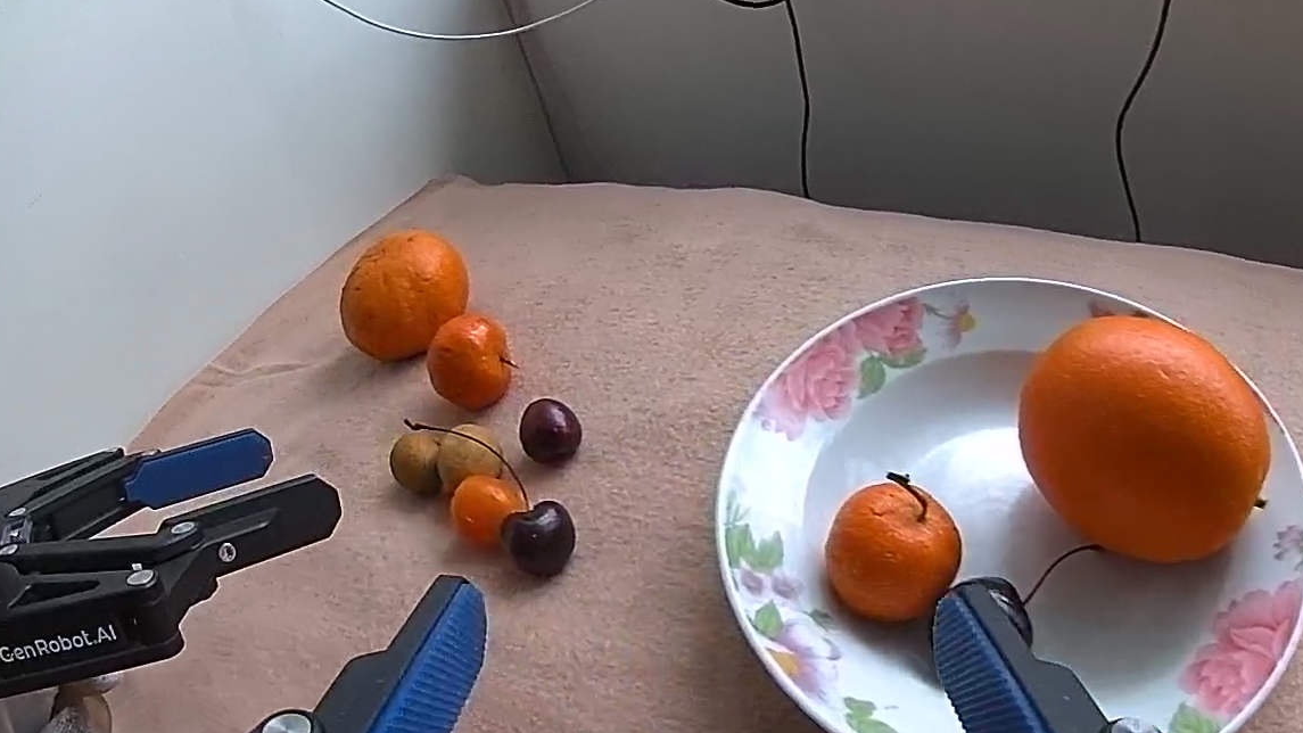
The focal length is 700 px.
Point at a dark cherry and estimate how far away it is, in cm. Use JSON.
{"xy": [537, 537], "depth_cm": 22.0}
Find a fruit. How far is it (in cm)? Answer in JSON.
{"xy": [1144, 434], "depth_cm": 14.5}
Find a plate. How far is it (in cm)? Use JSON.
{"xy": [910, 388], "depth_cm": 23.2}
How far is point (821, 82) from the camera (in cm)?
44.6
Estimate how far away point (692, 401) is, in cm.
27.2
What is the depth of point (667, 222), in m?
0.37
